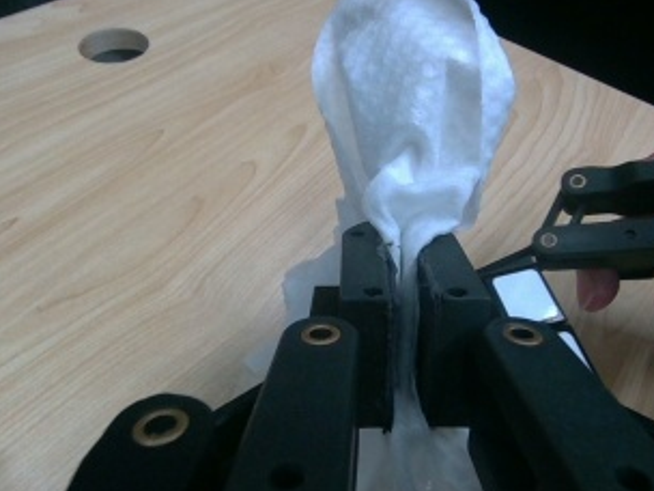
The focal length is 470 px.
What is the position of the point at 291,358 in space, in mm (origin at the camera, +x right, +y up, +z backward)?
(-5, -16, -66)

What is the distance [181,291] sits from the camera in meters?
0.234

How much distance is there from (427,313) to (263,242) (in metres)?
0.184

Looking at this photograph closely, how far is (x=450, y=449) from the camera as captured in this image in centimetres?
8.2

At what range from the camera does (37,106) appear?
1.024 ft

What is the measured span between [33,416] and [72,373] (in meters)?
0.021

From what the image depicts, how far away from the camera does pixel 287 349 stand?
68 mm

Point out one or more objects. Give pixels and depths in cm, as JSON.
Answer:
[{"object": "white tissue", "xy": [420, 106], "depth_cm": 9.7}]

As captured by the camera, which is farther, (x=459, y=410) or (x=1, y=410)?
(x=1, y=410)

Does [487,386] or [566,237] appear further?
[566,237]

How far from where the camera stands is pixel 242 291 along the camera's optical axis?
9.31 inches

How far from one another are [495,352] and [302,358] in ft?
0.090

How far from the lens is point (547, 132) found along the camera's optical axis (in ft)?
1.103

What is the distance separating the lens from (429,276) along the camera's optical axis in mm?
83

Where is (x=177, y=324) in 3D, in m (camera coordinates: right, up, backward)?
(-0.070, -0.037, -0.224)

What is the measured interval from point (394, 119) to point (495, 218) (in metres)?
0.200

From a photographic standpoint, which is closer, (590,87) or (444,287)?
(444,287)

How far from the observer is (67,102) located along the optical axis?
1.037 feet
